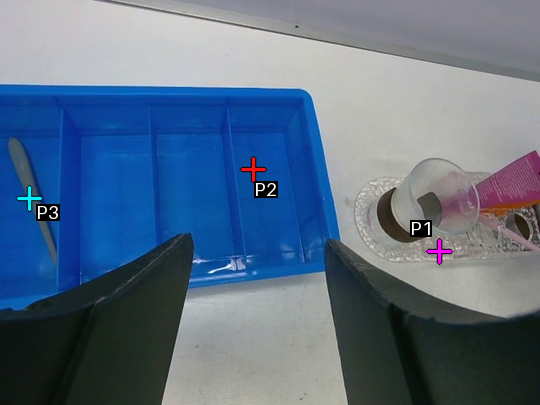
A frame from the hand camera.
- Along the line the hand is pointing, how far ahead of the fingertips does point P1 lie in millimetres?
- Something like 155mm.
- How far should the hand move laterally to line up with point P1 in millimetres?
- Probably 231mm right.
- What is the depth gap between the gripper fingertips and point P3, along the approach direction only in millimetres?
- About 135mm along the axis.
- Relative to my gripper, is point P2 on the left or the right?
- left
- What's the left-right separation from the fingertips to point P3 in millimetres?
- Estimate: 243mm left.
